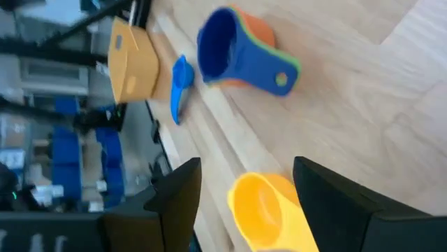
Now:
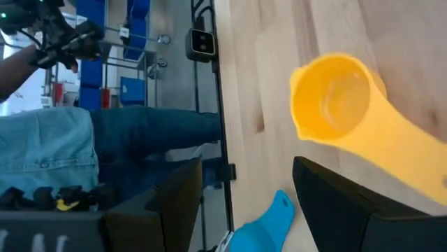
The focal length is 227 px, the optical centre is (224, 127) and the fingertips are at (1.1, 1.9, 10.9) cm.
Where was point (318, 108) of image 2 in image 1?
[260, 214]
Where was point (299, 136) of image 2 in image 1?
[252, 249]
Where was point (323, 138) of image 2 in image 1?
[268, 244]
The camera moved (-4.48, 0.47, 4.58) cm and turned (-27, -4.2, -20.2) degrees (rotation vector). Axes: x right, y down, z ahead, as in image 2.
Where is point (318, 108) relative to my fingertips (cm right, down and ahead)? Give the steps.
Match in image 1: (260, 214)
Lens distortion: small
With the camera's turn undone = (260, 214) rotated by (27, 4.2, 20.2) degrees = (262, 115)
Parallax in x = 262 − 318 = -56 px
Pixels from centre = 262 − 224 = 38 px
Depth = (focal length × move right − pixels from centre × move ahead) / parallax = (227 × (-4.48) − 38 × 4.58) / (-56) = (-1016.96 − 174.04) / (-56) = -1191 / (-56) = 21.3 cm
Right of the camera = (x − centre x) × depth / focal length = (318 − 224) × 21.3 / 227 = 8.8 cm
Down from the camera = (y − centre y) × depth / focal length = (108 − 127) × 21.3 / 227 = -1.8 cm
Offset = (right, down, depth) − fingertips = (8.8, -1.8, 21.3) − (1.1, 1.9, 10.9) = (7.7, -3.7, 10.4) cm
If I closed now, would that point be between the fingertips? no
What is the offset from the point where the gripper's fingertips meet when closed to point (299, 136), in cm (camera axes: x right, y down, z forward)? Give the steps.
Match in image 1: (252, 249)
Lens distortion: small
With the camera's turn undone = (252, 249) rotated by (27, 4.2, 20.2) degrees = (243, 139)
Parallax in x = 243 − 299 = -56 px
Pixels from centre = 243 − 224 = 19 px
Depth = (focal length × move right − pixels from centre × move ahead) / parallax = (227 × (-4.48) − 19 × 4.58) / (-56) = (-1016.96 − 87.02) / (-56) = -1103.98 / (-56) = 19.7 cm
Right of the camera = (x − centre x) × depth / focal length = (299 − 224) × 19.7 / 227 = 6.5 cm
Down from the camera = (y − centre y) × depth / focal length = (136 − 127) × 19.7 / 227 = 0.8 cm
Offset = (right, down, depth) − fingertips = (6.5, 0.8, 19.7) − (1.1, 1.9, 10.9) = (5.4, -1.1, 8.8) cm
If I closed now, would that point be between the fingertips? no
